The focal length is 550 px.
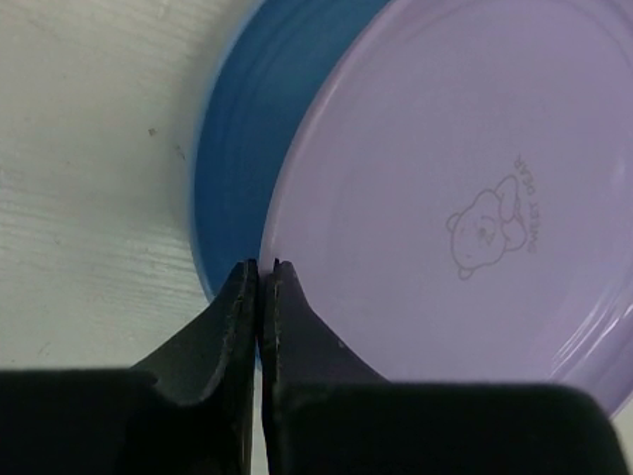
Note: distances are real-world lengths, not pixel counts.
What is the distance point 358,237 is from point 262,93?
0.229 feet

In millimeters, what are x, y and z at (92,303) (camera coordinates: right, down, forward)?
(-84, 25, 204)

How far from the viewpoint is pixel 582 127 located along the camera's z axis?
7.34 inches

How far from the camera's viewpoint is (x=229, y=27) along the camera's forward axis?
0.624 feet

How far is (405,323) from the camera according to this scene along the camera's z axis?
18.4 centimetres

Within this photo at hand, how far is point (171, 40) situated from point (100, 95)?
0.031 m

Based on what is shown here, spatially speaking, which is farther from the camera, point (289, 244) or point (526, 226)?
point (526, 226)

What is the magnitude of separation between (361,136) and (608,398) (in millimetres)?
155

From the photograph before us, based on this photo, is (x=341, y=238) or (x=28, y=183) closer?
(x=341, y=238)

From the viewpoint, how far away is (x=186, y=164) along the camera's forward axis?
0.200 m

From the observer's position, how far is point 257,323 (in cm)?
11.4

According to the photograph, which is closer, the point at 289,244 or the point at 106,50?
the point at 289,244

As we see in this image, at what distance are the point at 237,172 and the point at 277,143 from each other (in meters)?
0.019

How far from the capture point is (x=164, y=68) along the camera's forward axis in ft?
0.614

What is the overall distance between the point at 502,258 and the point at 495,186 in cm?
2.8

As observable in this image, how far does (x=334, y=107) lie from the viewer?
0.461ft

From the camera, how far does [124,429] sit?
0.036 m

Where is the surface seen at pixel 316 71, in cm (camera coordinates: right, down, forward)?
(0.0, -6.2, 20.1)

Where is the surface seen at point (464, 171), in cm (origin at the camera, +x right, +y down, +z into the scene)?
(4.6, -2.1, 17.3)

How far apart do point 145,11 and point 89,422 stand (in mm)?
177

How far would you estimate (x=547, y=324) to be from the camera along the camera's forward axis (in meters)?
0.213
